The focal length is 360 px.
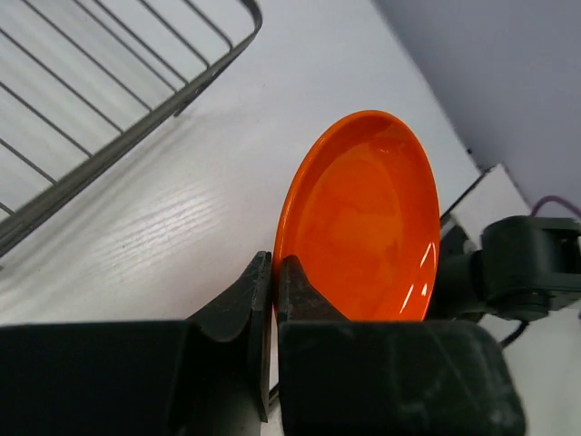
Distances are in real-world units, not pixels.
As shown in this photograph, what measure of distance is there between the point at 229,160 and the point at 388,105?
0.265 metres

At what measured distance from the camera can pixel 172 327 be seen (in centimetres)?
4.2

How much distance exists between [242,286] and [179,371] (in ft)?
0.211

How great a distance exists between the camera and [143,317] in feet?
0.818

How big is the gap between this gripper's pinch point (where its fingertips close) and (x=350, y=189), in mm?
63

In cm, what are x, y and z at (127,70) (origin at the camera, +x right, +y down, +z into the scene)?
(-13.9, -12.9, 29.6)

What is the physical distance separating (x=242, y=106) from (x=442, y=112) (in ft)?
1.164

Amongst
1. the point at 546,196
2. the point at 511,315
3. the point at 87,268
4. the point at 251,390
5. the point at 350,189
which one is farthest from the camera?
the point at 546,196

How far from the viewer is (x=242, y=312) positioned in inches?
3.40

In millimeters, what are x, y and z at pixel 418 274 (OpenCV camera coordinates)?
(78, 32, 219)

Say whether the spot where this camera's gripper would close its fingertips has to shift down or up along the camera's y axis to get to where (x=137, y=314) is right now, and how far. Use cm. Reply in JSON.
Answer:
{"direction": "down", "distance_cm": 4.8}

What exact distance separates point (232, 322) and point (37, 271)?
0.210 metres

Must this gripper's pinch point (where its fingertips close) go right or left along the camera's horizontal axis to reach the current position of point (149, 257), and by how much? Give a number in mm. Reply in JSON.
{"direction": "left", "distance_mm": 101}

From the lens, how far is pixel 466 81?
56.3cm

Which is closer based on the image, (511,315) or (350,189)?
(350,189)

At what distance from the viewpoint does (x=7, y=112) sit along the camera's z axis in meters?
0.240

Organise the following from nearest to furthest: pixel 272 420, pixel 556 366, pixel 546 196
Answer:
pixel 272 420
pixel 556 366
pixel 546 196

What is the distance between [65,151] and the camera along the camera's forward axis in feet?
0.826

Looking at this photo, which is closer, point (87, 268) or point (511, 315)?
point (87, 268)

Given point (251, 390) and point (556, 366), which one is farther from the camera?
point (556, 366)

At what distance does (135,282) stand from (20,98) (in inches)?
5.88

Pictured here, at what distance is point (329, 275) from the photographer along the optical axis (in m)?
0.177

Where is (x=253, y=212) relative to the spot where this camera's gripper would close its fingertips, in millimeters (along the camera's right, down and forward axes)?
(-30, -26, 172)

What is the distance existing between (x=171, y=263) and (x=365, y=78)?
35.7cm

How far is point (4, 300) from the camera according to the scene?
0.695ft

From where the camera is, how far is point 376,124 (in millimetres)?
188

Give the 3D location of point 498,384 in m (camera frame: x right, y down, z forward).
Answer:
(0.018, 0.014, 0.030)
